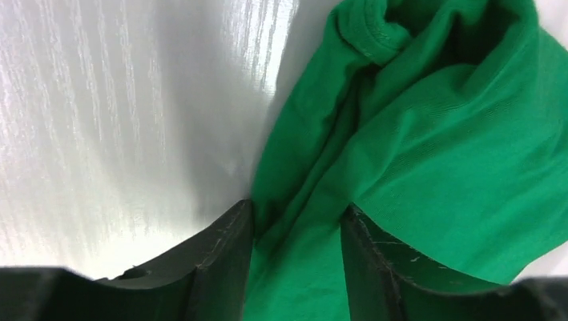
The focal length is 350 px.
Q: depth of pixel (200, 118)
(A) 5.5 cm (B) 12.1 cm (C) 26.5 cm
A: B
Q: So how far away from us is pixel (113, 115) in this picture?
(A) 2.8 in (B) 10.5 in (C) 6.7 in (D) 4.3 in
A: D
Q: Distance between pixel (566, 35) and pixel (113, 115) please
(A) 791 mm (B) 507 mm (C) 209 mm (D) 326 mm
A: C
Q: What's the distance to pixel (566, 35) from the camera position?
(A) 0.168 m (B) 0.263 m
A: A
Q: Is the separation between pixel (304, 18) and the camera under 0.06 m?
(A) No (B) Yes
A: A
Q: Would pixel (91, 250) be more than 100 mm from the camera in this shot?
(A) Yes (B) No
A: A
